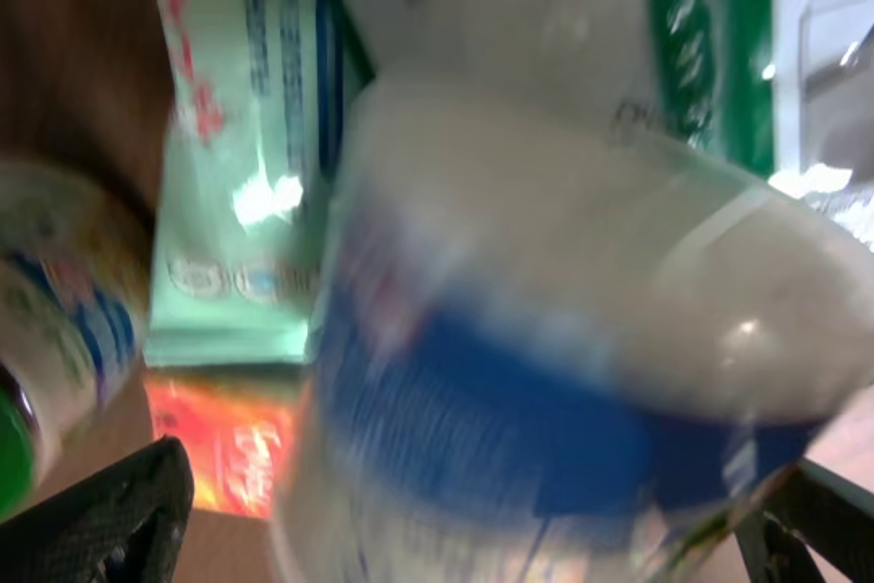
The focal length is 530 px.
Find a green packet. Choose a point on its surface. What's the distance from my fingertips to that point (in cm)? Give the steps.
Where the fingertips would meet: pixel (447, 482), depth ≈ 9.5 cm
Green packet: pixel (267, 70), depth ≈ 9.9 cm
Forward = object depth - fingertip depth = 9.9 - 9.5 = 0.4 cm
Right of the fingertips ≈ -3.4 cm
Down from the fingertips ≈ -7.6 cm
Total distance = sqrt(forward^2 + right^2 + down^2) = sqrt(0.4^2 + (-3.4)^2 + (-7.6)^2) = 8.3 cm
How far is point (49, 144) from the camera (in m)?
0.14
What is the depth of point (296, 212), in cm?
11.6
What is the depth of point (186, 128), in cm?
10.4
